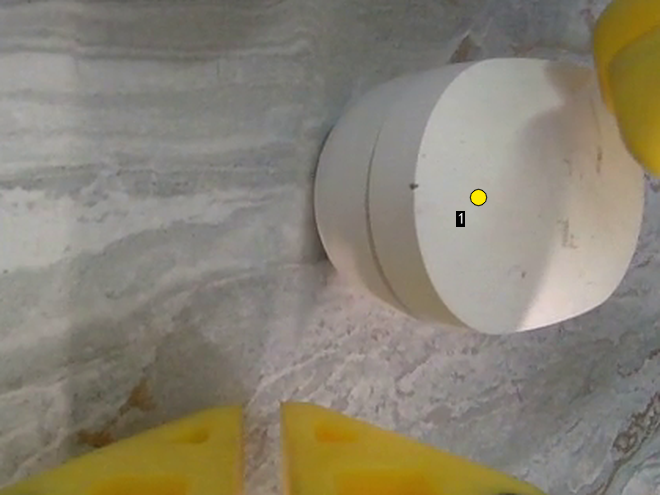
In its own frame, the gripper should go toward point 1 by 2.9 cm to the right and 3.7 cm up.
